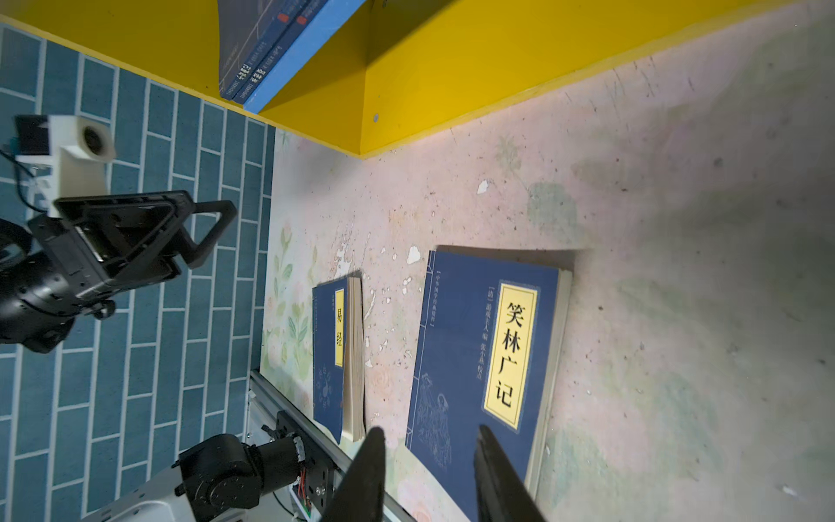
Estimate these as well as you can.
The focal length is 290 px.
Query: how far is the hand from the yellow title label at x=517, y=298 at the finger tips
I need it in m.
Result: 0.141 m away.
Query: If the end effector travels 0.5 m straight along where it's pointed, does it stop short of the blue cover at x=328, y=374?
Result: no
Query: How far should you strafe to line up with the book at x=494, y=312, in m?
Result: Just about 0.057 m right.
Query: By how much, and which way, is the blue cover at x=328, y=374 off to the side of the gripper, in m?
Result: Should be 0.128 m left.
Query: What's the approach distance from the fingertips to the book at x=494, y=312, in m?
Result: 0.130 m.
